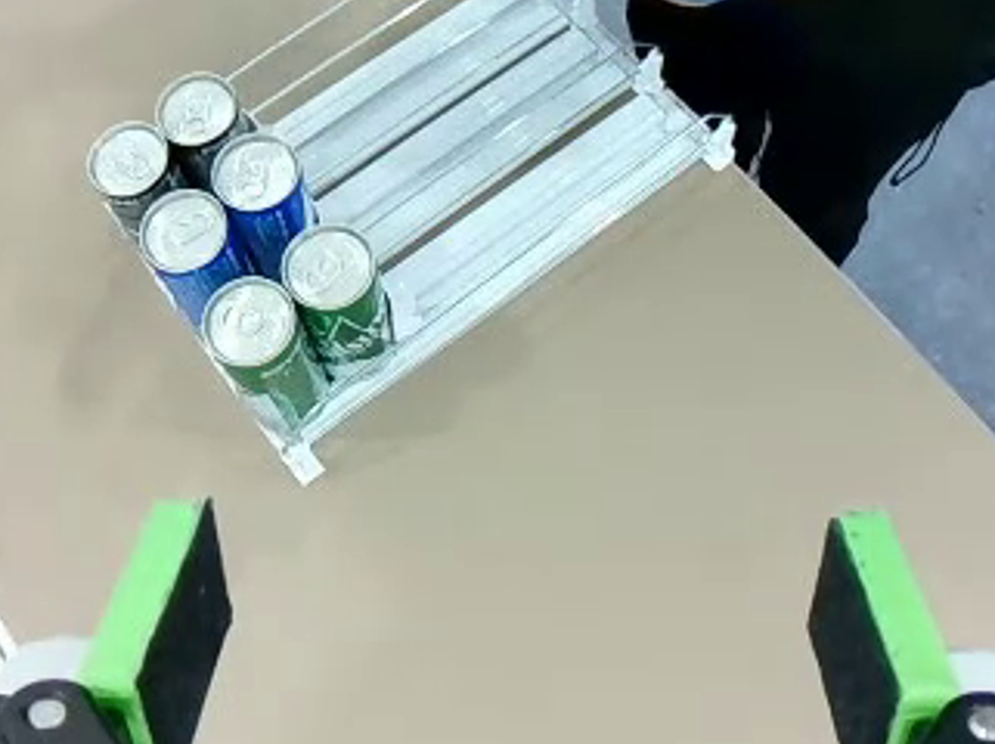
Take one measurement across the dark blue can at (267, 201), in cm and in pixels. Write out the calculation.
Actual size ≈ 4.7 cm
Edges: (229, 221), (301, 185)
Size in the image = √((301 - 229)² + (221 - 185)²) = 80 px
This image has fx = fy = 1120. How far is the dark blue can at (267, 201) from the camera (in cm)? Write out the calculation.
Distance from the camera = focal length · actual size / size in the image = 1120 · 4.7 / 80 = 65.8 cm
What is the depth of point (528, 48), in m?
0.83
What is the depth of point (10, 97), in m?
0.83
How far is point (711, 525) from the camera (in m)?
0.68
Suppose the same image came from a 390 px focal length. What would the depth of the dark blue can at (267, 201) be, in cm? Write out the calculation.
Distance from the camera = focal length · actual size / size in the image = 390 · 4.7 / 80 = 22.9 cm
